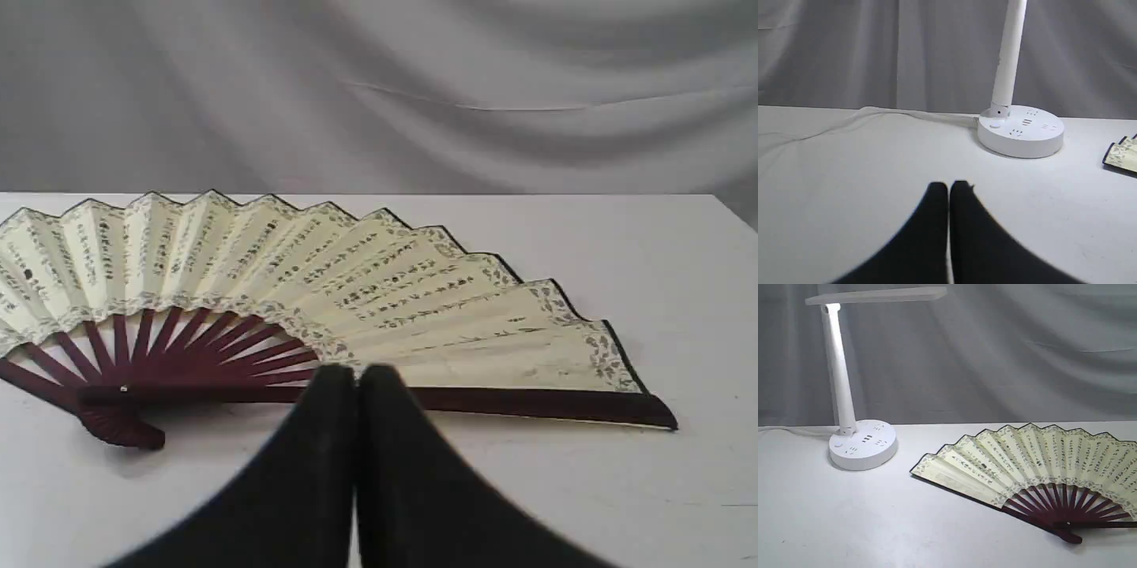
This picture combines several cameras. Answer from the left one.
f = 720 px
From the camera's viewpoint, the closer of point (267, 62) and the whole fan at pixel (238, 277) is the whole fan at pixel (238, 277).
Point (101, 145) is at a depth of 1.4 meters.
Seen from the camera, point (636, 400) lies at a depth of 0.4 meters.
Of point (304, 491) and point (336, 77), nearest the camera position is point (304, 491).
